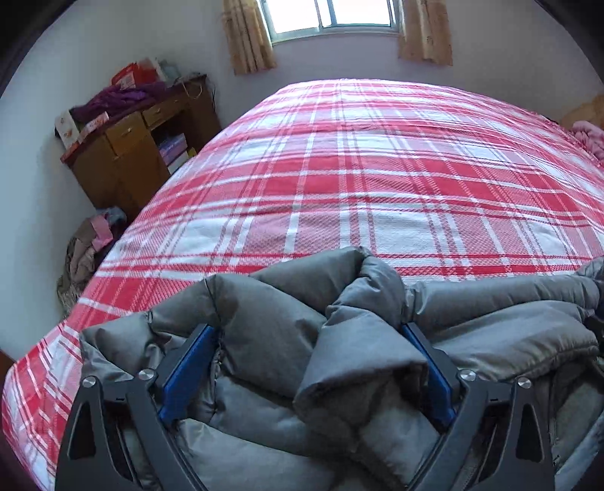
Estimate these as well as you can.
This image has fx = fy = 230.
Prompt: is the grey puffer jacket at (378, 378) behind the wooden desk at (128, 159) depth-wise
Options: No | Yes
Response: No

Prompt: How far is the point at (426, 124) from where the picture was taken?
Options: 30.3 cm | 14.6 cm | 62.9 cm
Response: 30.3 cm

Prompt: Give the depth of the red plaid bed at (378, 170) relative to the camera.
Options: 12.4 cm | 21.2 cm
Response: 21.2 cm

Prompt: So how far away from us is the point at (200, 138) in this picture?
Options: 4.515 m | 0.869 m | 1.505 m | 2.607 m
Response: 1.505 m

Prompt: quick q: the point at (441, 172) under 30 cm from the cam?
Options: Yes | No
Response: Yes

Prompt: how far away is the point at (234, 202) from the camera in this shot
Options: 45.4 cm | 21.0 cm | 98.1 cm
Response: 21.0 cm

